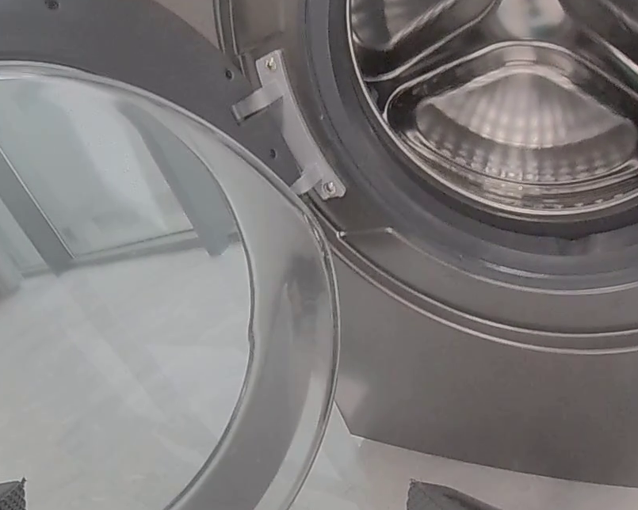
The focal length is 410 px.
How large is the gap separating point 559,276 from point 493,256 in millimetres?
51

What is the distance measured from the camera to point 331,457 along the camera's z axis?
1.925 ft

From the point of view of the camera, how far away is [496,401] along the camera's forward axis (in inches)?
15.65

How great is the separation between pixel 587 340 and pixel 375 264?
18.9 centimetres

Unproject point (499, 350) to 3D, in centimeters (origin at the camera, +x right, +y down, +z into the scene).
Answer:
(16.1, 8.0, 35.7)

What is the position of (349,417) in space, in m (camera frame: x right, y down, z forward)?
(0.048, 0.218, 0.545)

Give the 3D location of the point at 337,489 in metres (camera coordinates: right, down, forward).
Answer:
(0.038, 0.324, 0.534)

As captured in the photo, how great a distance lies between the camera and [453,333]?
1.218ft

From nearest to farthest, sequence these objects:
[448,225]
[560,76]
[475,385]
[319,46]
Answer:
[319,46] → [448,225] → [475,385] → [560,76]

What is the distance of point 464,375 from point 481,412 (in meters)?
0.058

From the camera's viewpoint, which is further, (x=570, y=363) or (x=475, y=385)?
(x=475, y=385)

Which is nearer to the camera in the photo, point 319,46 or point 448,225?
point 319,46

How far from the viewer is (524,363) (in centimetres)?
35.2

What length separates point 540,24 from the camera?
44.0 centimetres

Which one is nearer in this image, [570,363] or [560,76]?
[570,363]

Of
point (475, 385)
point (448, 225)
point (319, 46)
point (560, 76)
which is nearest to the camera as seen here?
point (319, 46)

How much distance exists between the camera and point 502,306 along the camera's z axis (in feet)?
1.129

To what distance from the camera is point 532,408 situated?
0.381m

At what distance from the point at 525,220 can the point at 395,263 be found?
116 mm

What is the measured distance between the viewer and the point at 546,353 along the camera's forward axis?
1.094ft

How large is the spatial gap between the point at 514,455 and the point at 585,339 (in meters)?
0.191

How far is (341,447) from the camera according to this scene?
1.951ft

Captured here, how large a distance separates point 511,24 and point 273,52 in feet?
1.099
